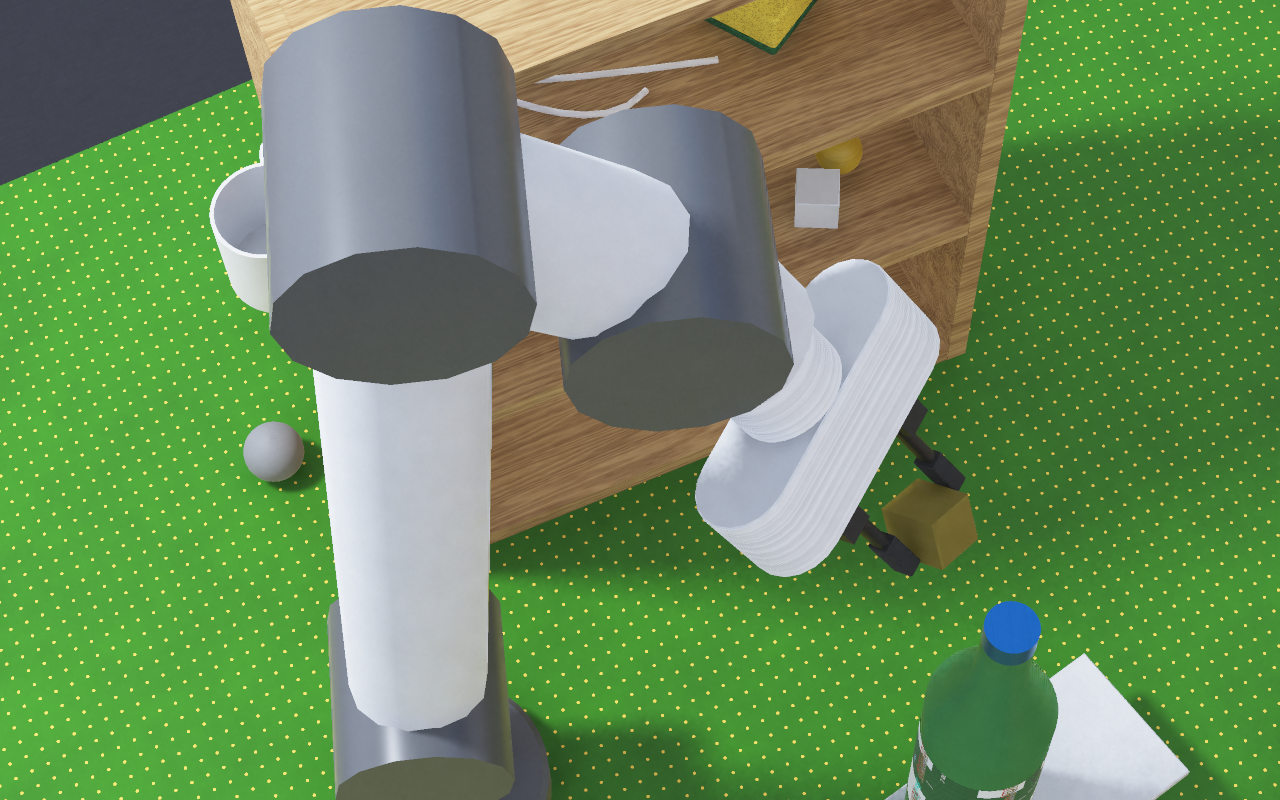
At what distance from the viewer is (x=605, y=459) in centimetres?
174.3

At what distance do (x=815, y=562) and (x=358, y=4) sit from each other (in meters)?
0.380

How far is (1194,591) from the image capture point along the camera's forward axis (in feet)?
5.571

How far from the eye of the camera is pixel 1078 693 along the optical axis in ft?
5.253

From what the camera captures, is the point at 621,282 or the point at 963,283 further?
the point at 963,283

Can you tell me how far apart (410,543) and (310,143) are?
0.956 feet

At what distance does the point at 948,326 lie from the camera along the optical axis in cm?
175.6

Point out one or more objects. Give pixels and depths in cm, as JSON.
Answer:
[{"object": "block", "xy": [931, 522], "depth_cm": 132.1}, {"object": "bottle", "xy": [986, 716], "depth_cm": 135.9}]

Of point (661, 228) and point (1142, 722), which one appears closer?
point (661, 228)

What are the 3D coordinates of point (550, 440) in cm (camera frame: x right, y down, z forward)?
(-6.4, 2.9, 175.1)

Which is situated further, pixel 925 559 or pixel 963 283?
pixel 963 283

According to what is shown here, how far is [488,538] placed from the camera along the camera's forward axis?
1.294 meters

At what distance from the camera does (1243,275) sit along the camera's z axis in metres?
1.817

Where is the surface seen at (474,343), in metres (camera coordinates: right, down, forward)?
(-0.068, -0.023, 1.007)

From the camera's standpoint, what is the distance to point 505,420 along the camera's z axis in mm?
1760

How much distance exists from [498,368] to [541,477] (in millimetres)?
171

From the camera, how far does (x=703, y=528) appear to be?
1.732m

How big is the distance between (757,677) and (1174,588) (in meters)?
0.296
